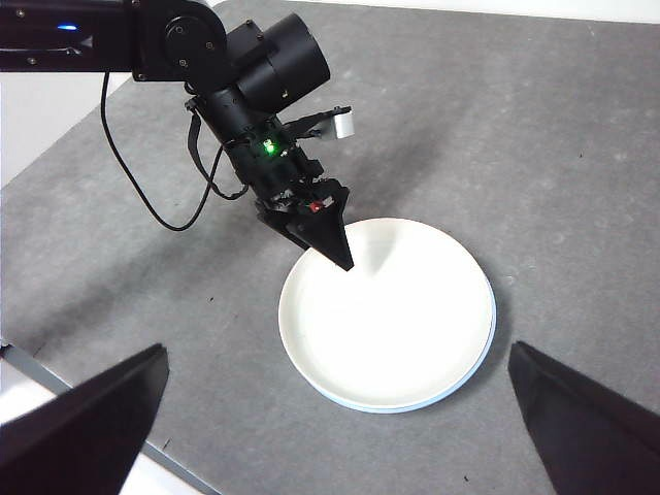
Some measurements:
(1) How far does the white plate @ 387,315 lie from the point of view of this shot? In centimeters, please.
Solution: ~46.8 cm
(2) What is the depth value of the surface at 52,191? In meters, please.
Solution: ~0.711 m
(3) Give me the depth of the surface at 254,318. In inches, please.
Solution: ~19.8 in
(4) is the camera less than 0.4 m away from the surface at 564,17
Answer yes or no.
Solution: no
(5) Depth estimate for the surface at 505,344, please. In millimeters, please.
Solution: ~430 mm
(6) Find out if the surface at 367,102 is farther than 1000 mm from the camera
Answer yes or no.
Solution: no
